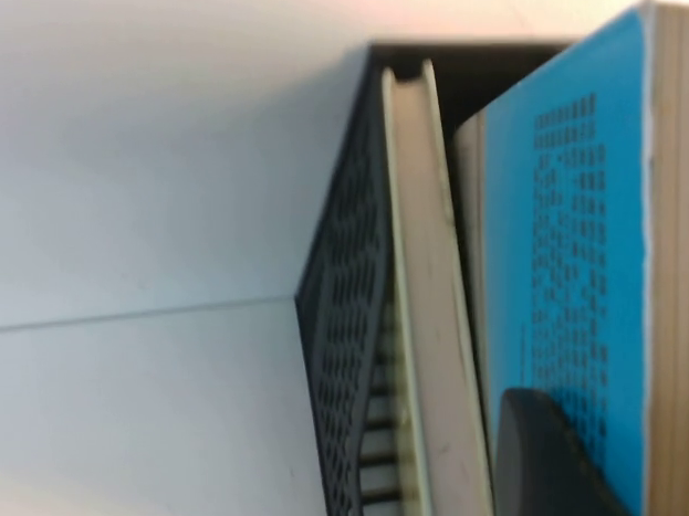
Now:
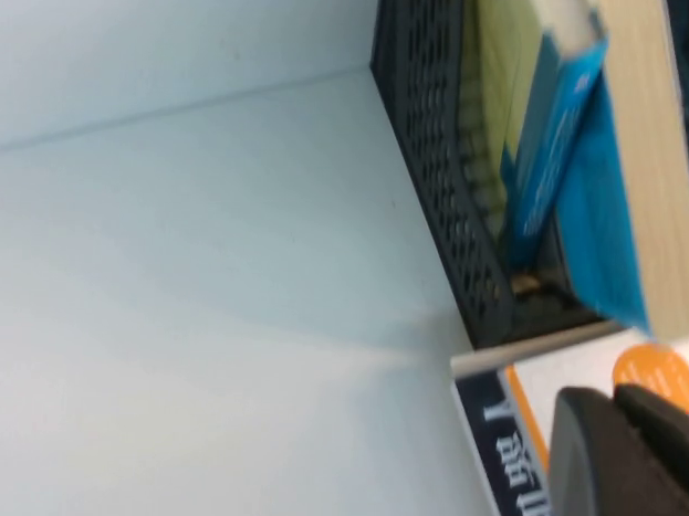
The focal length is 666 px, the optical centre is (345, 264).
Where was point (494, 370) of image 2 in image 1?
out of view
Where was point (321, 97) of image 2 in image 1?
[235, 328]
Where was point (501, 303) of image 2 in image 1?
out of view
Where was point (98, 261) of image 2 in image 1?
out of view
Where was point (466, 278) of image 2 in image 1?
out of view
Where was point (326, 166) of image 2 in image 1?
[225, 413]
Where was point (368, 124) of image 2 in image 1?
[281, 367]
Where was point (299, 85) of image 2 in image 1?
[213, 311]
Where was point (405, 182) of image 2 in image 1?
[309, 445]
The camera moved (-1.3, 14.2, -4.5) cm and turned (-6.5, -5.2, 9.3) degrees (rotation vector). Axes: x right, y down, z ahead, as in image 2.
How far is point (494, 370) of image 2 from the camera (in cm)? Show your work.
In image 1: out of view, so can't triangulate
Depth ≈ 41.6 cm
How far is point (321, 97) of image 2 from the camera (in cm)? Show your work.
In image 1: (235, 328)
Lens distortion: small
With the camera's turn undone = (235, 328) rotated by (6.5, 5.2, -9.3) degrees = (302, 264)
Parallax in y = 264 - 97 = 167 px
Pixels from centre = 264 - 264 = 0 px
Depth = (focal length × move down - pixels from centre × move ahead) / parallax = (666 × 14.2 - 0 × (-4.5)) / 167 = (9457.2 - 0) / 167 = 9457.2 / 167 = 56.6 cm
